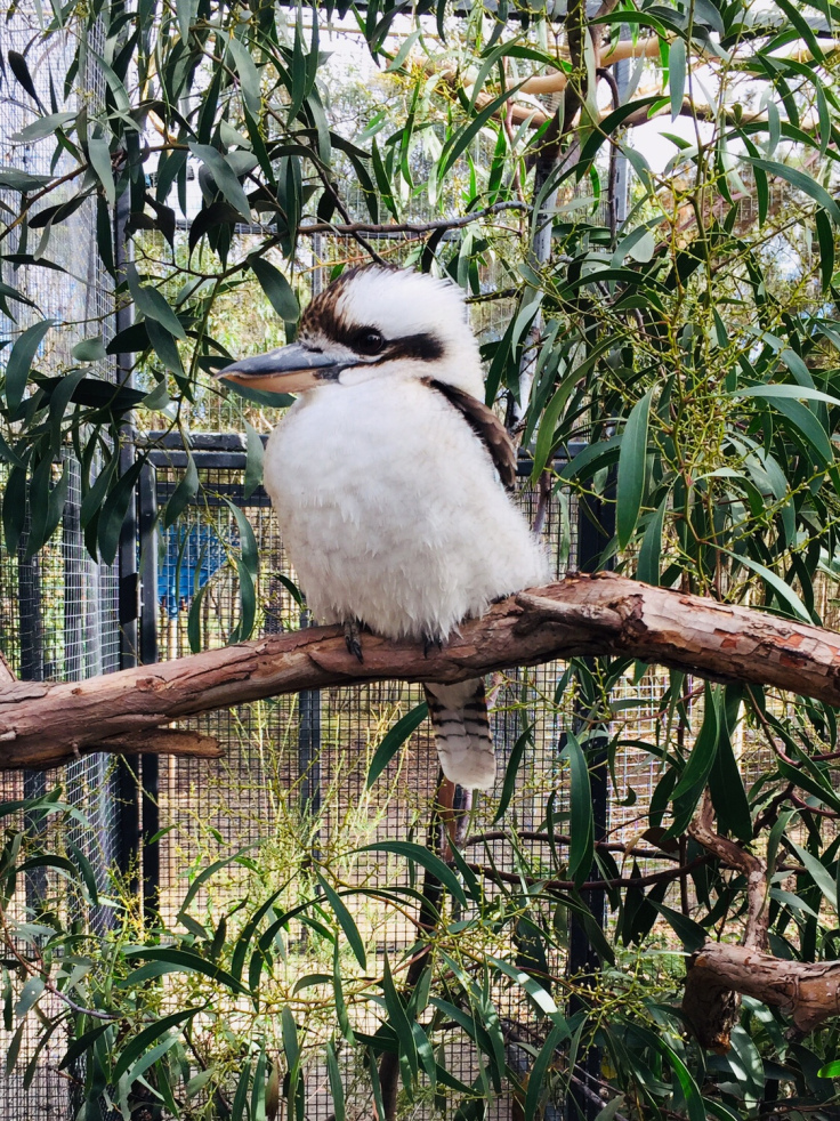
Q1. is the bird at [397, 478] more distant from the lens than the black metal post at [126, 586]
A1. No

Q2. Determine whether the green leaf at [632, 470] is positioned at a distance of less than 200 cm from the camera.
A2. Yes

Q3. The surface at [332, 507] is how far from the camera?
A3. Roughly 85.3 cm

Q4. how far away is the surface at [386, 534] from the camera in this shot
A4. Roughly 84.9 cm

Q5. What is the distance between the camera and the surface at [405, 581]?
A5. Roughly 85.1 cm

